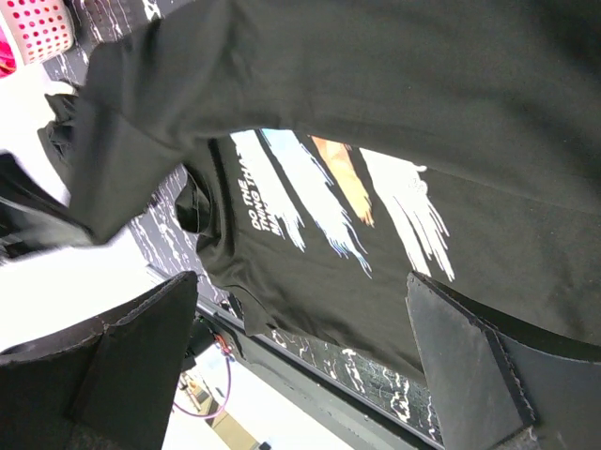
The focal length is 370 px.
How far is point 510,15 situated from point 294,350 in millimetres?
478

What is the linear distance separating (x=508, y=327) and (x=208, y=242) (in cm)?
45.1

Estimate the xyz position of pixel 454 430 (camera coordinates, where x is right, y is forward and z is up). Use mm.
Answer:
(42, 102, -57)

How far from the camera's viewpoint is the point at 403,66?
0.687ft

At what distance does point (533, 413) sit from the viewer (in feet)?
0.217

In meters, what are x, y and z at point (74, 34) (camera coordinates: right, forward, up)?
(-0.322, 0.509, 0.273)

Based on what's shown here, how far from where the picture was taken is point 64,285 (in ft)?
2.723

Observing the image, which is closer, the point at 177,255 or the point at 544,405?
the point at 544,405

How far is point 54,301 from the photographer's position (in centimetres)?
82.3

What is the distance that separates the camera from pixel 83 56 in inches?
20.91

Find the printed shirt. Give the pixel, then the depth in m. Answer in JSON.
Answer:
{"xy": [377, 112], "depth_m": 0.237}

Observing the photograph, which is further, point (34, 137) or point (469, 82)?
point (34, 137)

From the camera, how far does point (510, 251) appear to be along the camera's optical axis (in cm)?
22.2

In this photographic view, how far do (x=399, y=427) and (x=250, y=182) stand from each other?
33.7 centimetres

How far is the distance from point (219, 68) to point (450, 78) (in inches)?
6.85

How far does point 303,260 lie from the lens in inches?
15.44

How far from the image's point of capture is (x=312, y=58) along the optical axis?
0.819 ft

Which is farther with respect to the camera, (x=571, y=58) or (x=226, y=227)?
(x=226, y=227)
